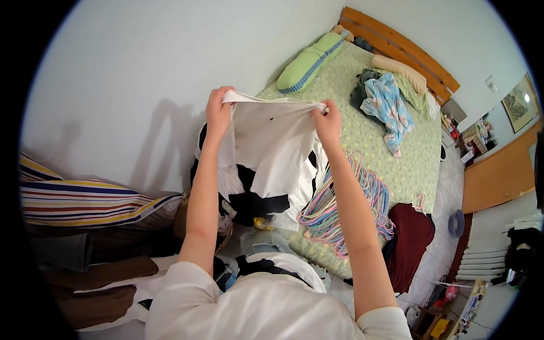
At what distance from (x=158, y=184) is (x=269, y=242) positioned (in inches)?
22.78

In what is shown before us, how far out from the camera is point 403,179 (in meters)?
0.94

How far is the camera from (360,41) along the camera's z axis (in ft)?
4.58

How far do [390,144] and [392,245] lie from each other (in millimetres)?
630

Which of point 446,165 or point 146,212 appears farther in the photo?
point 446,165

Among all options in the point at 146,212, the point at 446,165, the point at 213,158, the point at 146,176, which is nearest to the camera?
the point at 213,158

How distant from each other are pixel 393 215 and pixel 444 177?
5.940ft

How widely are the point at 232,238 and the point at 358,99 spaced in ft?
4.58

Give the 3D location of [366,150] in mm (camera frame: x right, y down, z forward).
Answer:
(502, -120, 980)

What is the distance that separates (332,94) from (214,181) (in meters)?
1.05

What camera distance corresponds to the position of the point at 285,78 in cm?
102.0

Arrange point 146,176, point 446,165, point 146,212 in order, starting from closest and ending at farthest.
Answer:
point 146,212 → point 146,176 → point 446,165

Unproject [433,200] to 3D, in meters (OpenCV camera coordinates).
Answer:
(1.110, 0.228, 0.935)

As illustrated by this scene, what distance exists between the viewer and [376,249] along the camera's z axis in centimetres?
26.6

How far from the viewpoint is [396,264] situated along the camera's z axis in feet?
2.44

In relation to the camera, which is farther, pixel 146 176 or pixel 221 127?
pixel 146 176

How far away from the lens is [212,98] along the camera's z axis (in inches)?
13.44

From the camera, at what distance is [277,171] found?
515 mm

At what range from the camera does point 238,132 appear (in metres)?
0.60

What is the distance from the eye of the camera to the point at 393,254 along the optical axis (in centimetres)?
75.1

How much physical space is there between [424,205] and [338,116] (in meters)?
1.09

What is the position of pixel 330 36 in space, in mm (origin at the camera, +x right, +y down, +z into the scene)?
(445, -1293, 1285)
